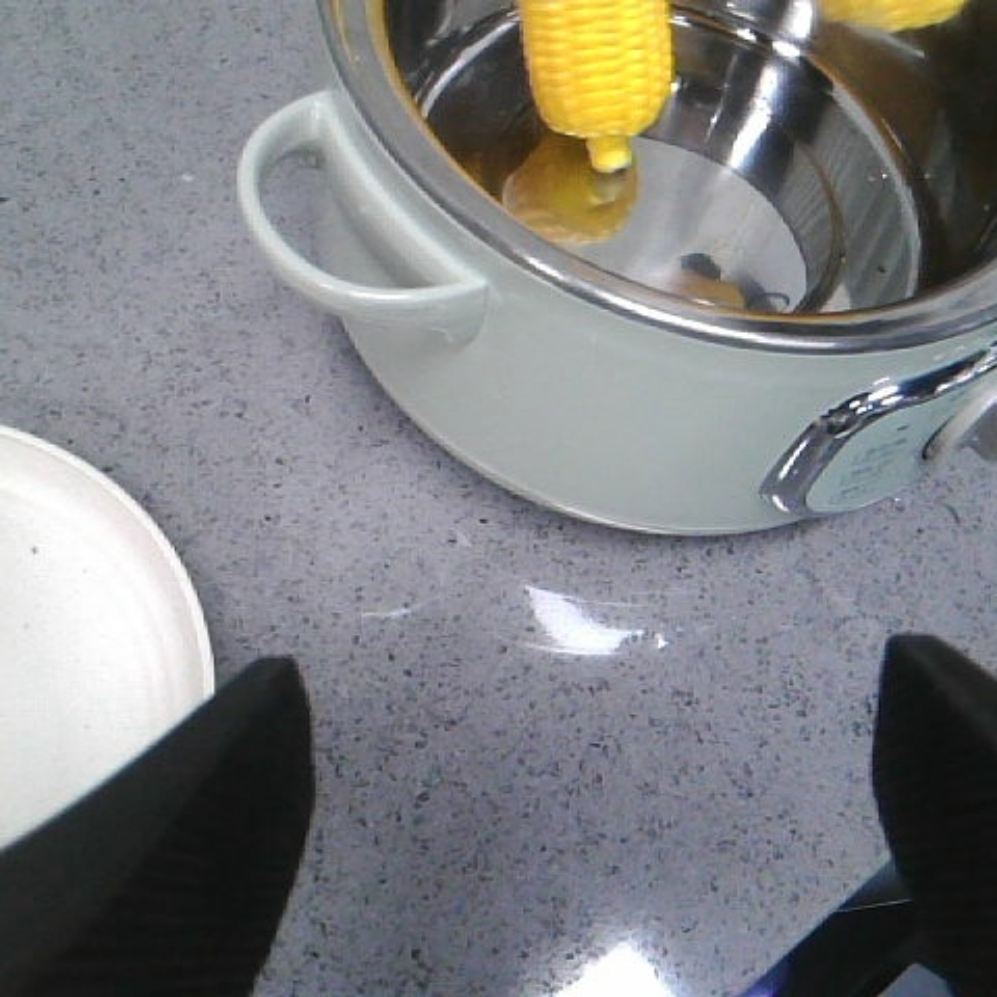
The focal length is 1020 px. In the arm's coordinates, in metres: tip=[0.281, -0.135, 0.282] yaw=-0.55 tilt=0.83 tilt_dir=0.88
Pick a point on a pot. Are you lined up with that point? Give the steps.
Pot: pixel (574, 416)
Spot straight below the gripper: (460, 846)
Gap right in the image ≈ 0.019 m
Gap up in the image ≈ 0.103 m
Image right, in the arm's axes = (cos(yaw), sin(yaw)) = (cos(-0.55), sin(-0.55)) = (0.853, -0.523)
Image up, in the arm's axes = (-sin(yaw), cos(yaw)) = (0.523, 0.853)
Move = gap right × image right + gap up × image up = 0.019 × (0.853, -0.523) + 0.103 × (0.523, 0.853) = (0.070, 0.078) m
New position = tip + move = (0.281, -0.135) + (0.070, 0.078) = (0.351, -0.057) m
Length of the move = √(0.070² + 0.078²) = 0.105 m
Lined up (within 0.02 m)? 0.105 ≥ 0.02, so no
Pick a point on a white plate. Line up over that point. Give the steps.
White plate: pixel (55, 603)
Spot straight below the gripper: (460, 846)
Gap right in the image ≈ -0.122 m
Gap up in the image ≈ 0.066 m
Image right, in the arm's axes = (cos(yaw), sin(yaw)) = (cos(-0.55), sin(-0.55)) = (0.853, -0.523)
Image up, in the arm's axes = (-sin(yaw), cos(yaw)) = (0.523, 0.853)
Move = gap right × image right + gap up × image up = -0.122 × (0.853, -0.523) + 0.066 × (0.523, 0.853) = (-0.070, 0.120) m
New position = tip + move = (0.281, -0.135) + (-0.070, 0.120) = (0.211, -0.015) m
Length of the move = √((-0.070)² + 0.120²) = 0.139 m
Lined up before the move (within 0.02 m)? 0.139 ≥ 0.02, so no
